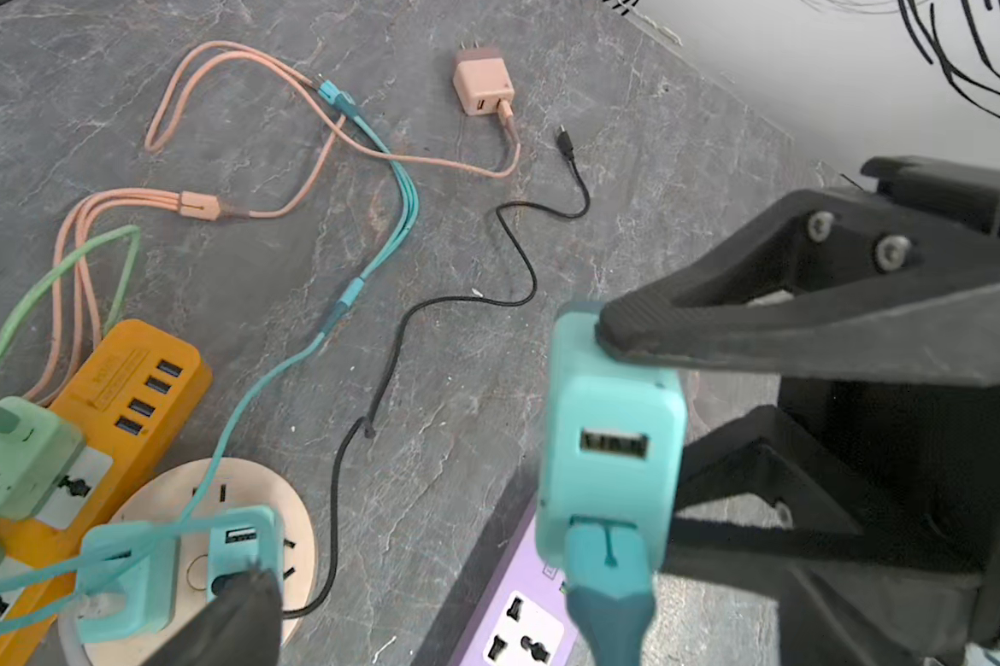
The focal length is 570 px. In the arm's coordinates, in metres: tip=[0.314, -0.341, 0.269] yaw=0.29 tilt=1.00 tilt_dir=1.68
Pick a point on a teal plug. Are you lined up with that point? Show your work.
Teal plug: at (607, 449)
Going straight down, the gripper lands at: (398, 608)
Offset right in the picture ~ 0.015 m
Offset up in the picture ~ 0.024 m
Picture right, in the arm's axes = (cos(yaw), sin(yaw)) = (cos(0.29), sin(0.29)) = (0.958, 0.286)
Picture up, in the arm's axes = (-sin(yaw), cos(yaw)) = (-0.286, 0.958)
Move = offset right * picture right + offset up * picture up = 0.015 * (0.958, 0.286) + 0.024 * (-0.286, 0.958) = (0.008, 0.027) m
New position = tip + move = (0.314, -0.341) + (0.008, 0.027) = (0.322, -0.314) m
Length of the move = sqrt(0.008**2 + 0.027**2) = 0.028 m
Lined up (within 0.02 m)? 0.028 >= 0.02, so no
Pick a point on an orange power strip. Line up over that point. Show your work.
Orange power strip: at (141, 387)
Going straight down, the gripper lands at: (398, 608)
Offset right in the picture ~ -0.144 m
Offset up in the picture ~ 0.096 m
Picture right, in the arm's axes = (cos(yaw), sin(yaw)) = (cos(0.29), sin(0.29)) = (0.958, 0.286)
Picture up, in the arm's axes = (-sin(yaw), cos(yaw)) = (-0.286, 0.958)
Move = offset right * picture right + offset up * picture up = -0.144 * (0.958, 0.286) + 0.096 * (-0.286, 0.958) = (-0.165, 0.051) m
New position = tip + move = (0.314, -0.341) + (-0.165, 0.051) = (0.149, -0.290) m
Length of the move = sqrt((-0.165)**2 + 0.051**2) = 0.173 m
Lined up before the move (within 0.02 m)? 0.173 >= 0.02, so no
